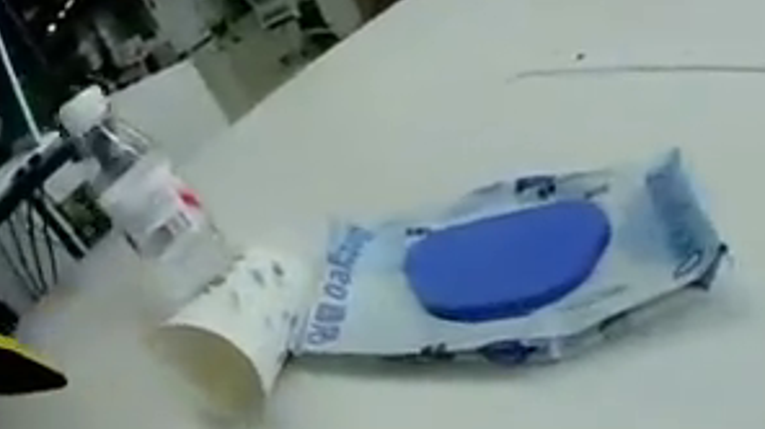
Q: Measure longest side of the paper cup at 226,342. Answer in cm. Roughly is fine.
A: 9 cm
